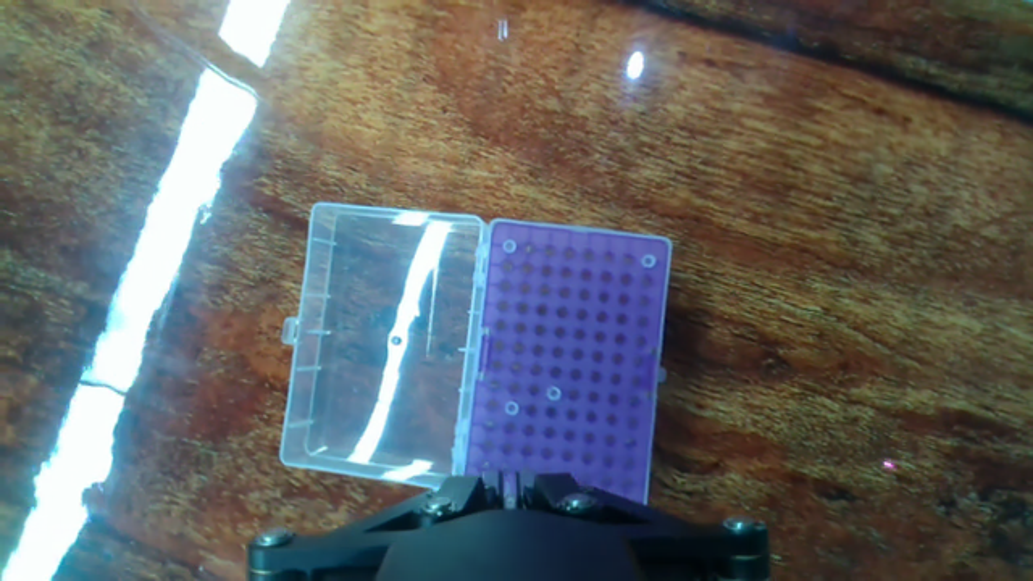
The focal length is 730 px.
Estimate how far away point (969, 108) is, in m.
0.37
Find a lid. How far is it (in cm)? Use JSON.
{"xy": [378, 333], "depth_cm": 36.8}
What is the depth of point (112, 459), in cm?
36.8
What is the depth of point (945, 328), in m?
0.37
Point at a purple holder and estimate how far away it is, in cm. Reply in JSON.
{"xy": [575, 296], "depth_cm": 32.5}
